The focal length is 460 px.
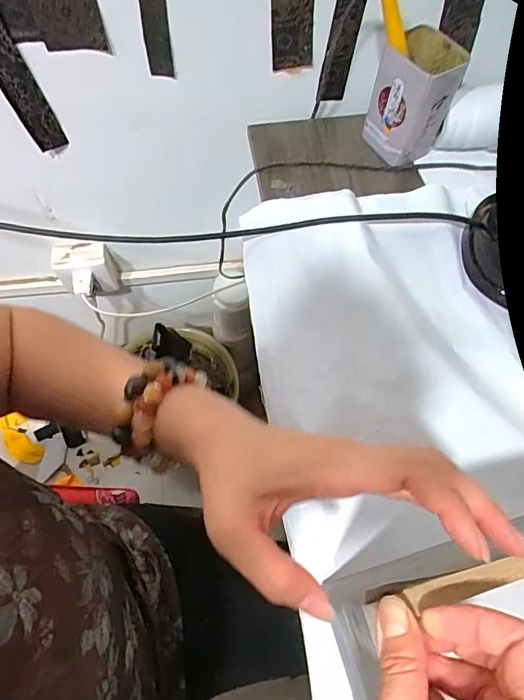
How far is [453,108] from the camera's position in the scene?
1.684ft

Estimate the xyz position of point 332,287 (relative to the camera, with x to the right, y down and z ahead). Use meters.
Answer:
(0.070, -0.062, 0.451)

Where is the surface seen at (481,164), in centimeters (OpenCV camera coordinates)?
(26.4, -22.3, 54.8)

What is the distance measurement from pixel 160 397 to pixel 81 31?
0.41m

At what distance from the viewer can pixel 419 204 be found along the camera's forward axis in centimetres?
53.1

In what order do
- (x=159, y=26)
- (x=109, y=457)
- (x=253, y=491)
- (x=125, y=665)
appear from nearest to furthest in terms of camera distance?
(x=253, y=491), (x=125, y=665), (x=159, y=26), (x=109, y=457)

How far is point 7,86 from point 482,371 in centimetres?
57.6

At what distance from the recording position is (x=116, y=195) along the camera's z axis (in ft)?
2.14

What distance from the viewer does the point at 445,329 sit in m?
0.45

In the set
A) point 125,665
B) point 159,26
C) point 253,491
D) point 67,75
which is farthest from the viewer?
point 67,75

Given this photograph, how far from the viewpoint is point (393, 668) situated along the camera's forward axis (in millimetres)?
191

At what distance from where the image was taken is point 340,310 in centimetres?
44.5

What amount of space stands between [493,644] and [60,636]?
0.656 feet

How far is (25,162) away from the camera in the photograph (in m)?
0.59

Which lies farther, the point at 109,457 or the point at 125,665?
the point at 109,457

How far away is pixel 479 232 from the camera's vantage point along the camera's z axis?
1.518ft

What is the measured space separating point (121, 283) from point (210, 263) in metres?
0.18

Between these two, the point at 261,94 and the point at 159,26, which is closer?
the point at 159,26

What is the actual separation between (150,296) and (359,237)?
0.57 m

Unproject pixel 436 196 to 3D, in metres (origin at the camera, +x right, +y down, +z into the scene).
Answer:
(0.201, -0.177, 0.525)

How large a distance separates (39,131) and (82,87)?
79 mm

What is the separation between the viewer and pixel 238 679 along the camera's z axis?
0.55m

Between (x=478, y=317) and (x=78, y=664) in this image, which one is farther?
(x=478, y=317)
